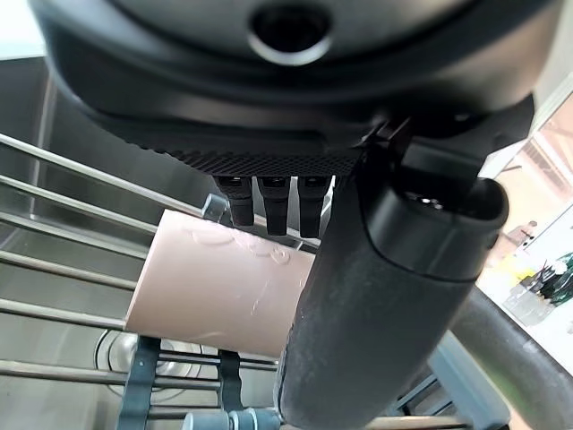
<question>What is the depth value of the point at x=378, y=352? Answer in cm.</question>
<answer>6.5 centimeters</answer>
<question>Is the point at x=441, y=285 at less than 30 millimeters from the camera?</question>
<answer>No</answer>
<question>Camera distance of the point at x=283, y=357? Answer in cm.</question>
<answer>9.5 centimeters</answer>
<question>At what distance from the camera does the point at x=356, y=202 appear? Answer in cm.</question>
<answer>6.0 centimeters</answer>
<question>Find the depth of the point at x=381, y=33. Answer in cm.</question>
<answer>4.1 centimeters</answer>
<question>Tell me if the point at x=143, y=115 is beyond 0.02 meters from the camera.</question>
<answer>Yes</answer>
